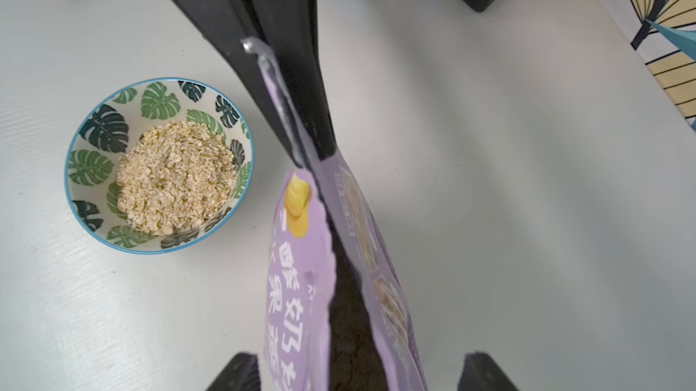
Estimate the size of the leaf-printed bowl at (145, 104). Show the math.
Actual size ≈ 12.0 cm
Edges: (152, 253), (165, 79)
Apparent size = √((165 - 152)² + (253 - 79)²) = 174 px
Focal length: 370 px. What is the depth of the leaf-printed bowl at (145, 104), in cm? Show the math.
Depth = focal length · actual size / apparent size = 370 · 12.0 / 174 = 25.5 cm
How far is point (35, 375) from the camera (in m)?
0.254
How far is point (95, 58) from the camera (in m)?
0.329
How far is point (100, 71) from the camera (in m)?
0.326
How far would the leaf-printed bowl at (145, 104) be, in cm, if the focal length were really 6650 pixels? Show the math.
Depth = focal length · actual size / apparent size = 6650 · 12.0 / 174 = 458.6 cm
